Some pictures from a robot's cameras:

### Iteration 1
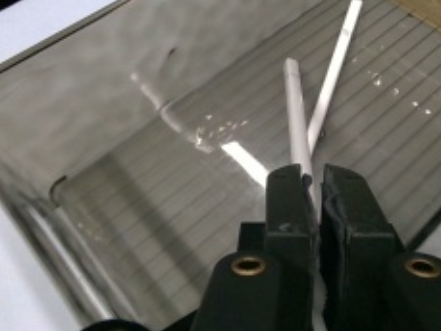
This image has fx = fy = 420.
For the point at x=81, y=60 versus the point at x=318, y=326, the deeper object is the point at x=81, y=60.

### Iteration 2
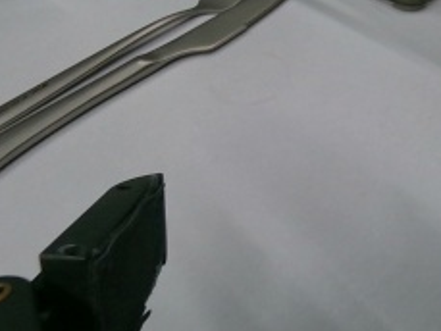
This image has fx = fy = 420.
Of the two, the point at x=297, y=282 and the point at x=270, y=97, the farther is the point at x=270, y=97.
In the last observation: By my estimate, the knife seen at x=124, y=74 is 21.1 centimeters from the camera.
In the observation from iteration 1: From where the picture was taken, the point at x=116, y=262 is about 20.9 centimeters away.
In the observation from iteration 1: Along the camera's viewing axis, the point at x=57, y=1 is 31.6 centimeters out.
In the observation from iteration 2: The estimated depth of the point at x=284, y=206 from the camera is 15.0 centimeters.
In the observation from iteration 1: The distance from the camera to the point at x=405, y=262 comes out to 6.7 centimeters.
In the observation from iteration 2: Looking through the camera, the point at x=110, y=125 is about 19.4 centimeters away.
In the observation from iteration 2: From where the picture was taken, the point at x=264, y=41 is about 21.7 centimeters away.
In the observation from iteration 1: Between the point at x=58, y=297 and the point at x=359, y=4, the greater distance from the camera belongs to the point at x=359, y=4.
